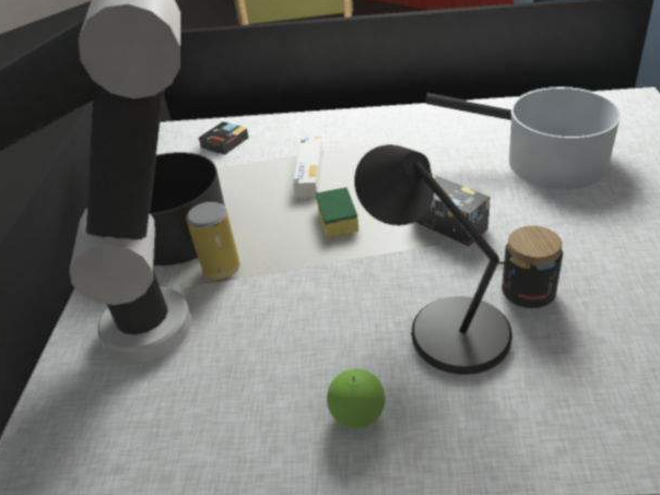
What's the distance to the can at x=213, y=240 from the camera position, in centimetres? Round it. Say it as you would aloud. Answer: One hundred three centimetres
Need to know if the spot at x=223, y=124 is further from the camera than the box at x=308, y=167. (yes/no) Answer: Yes
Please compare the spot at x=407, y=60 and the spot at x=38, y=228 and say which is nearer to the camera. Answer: The spot at x=38, y=228
